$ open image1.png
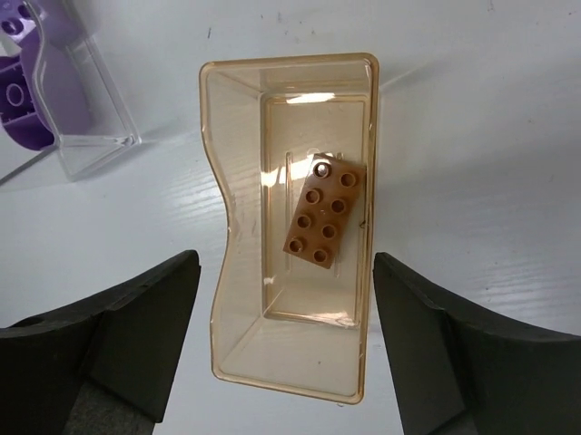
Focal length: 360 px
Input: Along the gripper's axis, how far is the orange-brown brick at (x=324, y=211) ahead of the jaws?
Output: Approx. 5 centimetres
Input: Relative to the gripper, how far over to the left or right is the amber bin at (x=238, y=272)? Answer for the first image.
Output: Left by 4 centimetres
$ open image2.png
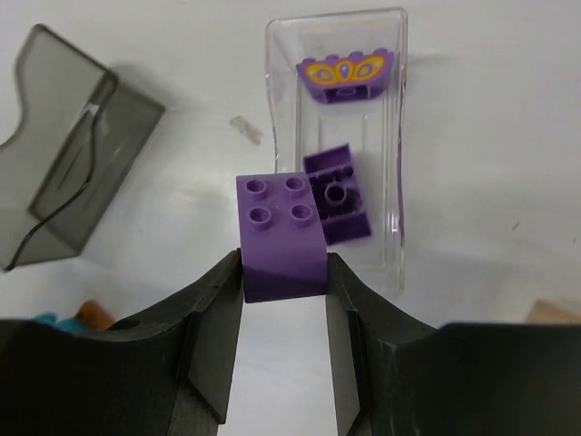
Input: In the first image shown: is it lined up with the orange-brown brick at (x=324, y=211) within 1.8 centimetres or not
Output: No
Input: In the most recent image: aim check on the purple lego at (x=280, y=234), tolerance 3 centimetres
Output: Yes
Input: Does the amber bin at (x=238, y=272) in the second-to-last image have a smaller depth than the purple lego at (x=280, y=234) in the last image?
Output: No
